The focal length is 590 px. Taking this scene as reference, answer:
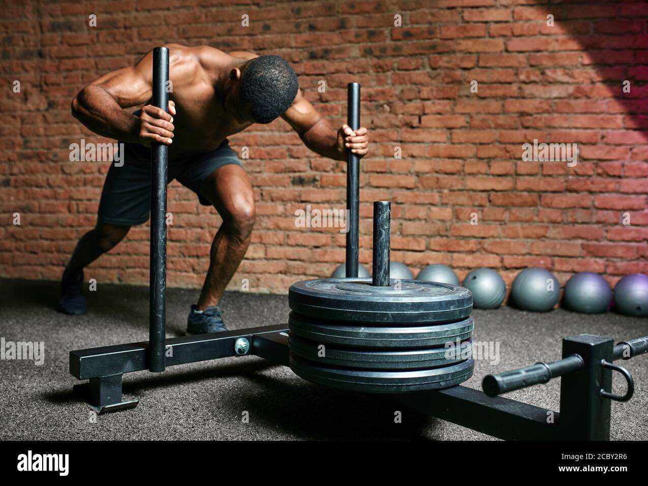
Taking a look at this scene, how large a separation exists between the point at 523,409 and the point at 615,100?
2.86 m

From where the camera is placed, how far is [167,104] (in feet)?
5.70

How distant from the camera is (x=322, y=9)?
388cm

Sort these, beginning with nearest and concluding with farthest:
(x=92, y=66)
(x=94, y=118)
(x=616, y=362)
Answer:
1. (x=94, y=118)
2. (x=616, y=362)
3. (x=92, y=66)

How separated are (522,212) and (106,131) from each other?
264 centimetres

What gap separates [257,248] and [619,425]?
2.73 meters

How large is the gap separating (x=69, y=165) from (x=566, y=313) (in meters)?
3.50

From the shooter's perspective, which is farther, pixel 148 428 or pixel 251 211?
pixel 251 211

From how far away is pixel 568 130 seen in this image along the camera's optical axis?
11.9 ft

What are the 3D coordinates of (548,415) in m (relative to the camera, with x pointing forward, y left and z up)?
(1.25, -0.47, -0.36)

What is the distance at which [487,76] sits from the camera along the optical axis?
369cm

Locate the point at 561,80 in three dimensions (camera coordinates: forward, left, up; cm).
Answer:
(360, -144, 99)

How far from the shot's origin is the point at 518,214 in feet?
12.2

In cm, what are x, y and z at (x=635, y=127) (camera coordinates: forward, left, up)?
(354, -186, 69)

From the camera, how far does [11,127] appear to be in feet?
14.3

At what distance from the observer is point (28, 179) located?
14.3 ft

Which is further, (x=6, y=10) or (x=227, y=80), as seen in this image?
(x=6, y=10)

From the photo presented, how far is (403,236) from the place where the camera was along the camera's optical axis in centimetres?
386

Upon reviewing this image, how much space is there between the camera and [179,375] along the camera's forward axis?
2.13m

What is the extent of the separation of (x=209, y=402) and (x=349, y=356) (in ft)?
2.19

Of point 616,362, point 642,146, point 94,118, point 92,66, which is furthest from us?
point 92,66

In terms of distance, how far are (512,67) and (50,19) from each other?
3.24 meters

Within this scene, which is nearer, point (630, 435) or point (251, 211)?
point (630, 435)
